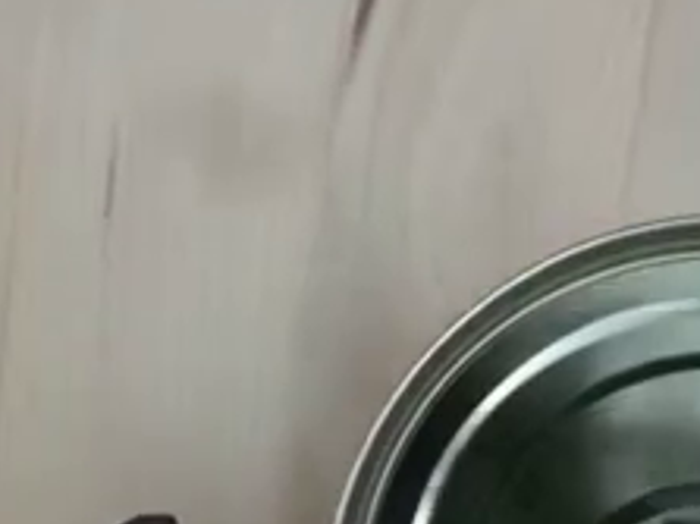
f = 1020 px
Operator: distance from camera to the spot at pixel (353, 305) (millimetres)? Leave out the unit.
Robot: 154
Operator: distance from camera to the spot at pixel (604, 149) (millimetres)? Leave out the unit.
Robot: 154
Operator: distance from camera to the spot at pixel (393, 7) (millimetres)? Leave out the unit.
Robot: 162
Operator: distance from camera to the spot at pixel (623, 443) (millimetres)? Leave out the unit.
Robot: 118
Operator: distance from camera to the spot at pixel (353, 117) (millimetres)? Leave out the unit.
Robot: 159
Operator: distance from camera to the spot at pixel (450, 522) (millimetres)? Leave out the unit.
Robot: 118
